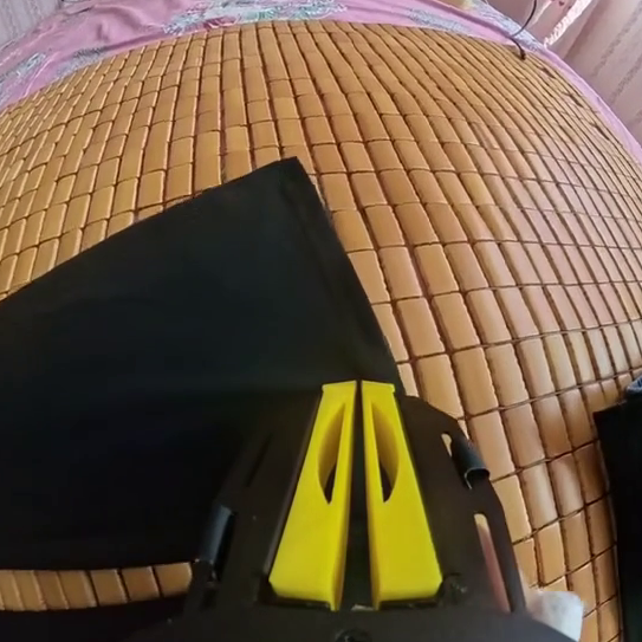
I need to know if the spot at pixel <448, 365> is closer than 40 centimetres to the camera. Answer: Yes.
Can you tell how far the spot at pixel <521, 108> is from the camera (centimetres)? Number only. Answer: 34.5
Distance of the spot at pixel <521, 108> relative to the spot at pixel <386, 291> (centimetres)? Number only. Answer: 36.7
is the spot at pixel <163, 590> nearer to camera compared to the spot at pixel <490, 336> Answer: Yes.
Measure the spot at pixel <588, 163> to the spot at pixel <448, 365>, straight line. (in centimetres) Number only. Answer: 36.7
